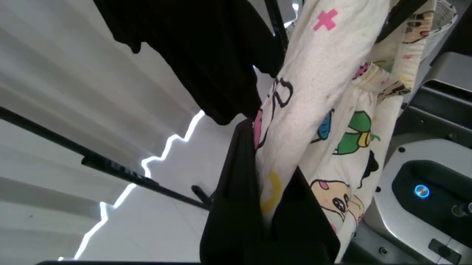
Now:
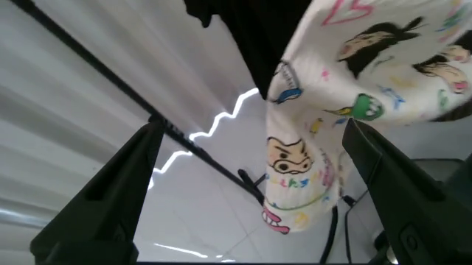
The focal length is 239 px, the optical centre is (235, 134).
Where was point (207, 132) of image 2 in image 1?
[159, 156]
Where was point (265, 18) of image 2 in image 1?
[197, 54]
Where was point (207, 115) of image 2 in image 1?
[158, 140]
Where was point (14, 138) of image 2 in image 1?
out of view
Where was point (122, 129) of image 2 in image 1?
[63, 168]
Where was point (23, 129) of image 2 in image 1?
out of view
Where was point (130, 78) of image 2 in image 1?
[67, 113]
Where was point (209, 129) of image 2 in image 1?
[162, 153]
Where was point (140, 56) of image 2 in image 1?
[76, 90]
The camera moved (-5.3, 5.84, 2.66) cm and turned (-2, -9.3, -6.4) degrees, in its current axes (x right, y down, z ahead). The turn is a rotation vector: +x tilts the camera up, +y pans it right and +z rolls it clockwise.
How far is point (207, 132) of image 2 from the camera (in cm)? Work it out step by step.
In image 1: (159, 156)
Lens distortion: small
With the camera's turn undone = (159, 156) rotated by (2, 9.3, 6.4) degrees = (199, 141)
Disparity in y = 141 − 132 = 9 px, too small to triangulate
Estimated depth ≈ 145.3 cm
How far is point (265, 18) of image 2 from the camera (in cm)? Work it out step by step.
In image 1: (197, 54)
Lens distortion: small
With the camera's turn undone = (197, 54) rotated by (2, 9.3, 6.4) degrees = (245, 44)
Disparity in y = 44 − 18 = 26 px
Pixels from centre = 44 − 134 = -90 px
Depth = (focal length × move down − pixels from centre × move ahead) ÷ disparity = (239 × 5.84 − (-90) × 2.66) ÷ 26 = (1395.76 − (-239.4)) ÷ 26 = 1635.16 ÷ 26 = 62.9 cm
